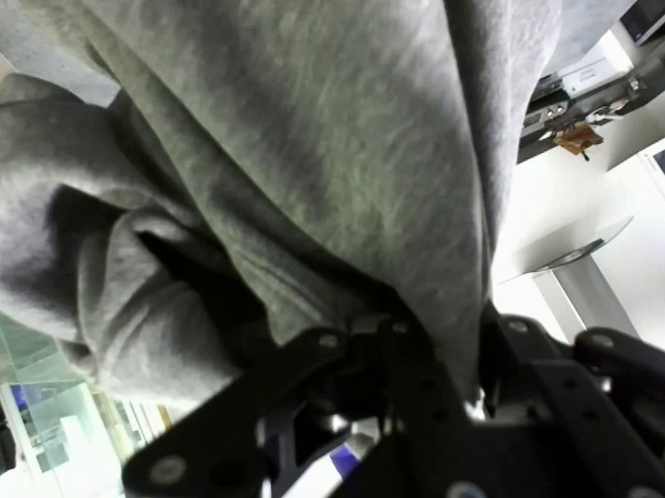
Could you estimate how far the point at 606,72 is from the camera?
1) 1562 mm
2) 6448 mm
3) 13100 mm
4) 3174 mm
4)
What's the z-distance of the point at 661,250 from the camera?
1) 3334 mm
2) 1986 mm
1)
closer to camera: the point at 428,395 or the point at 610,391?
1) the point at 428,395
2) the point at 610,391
1)
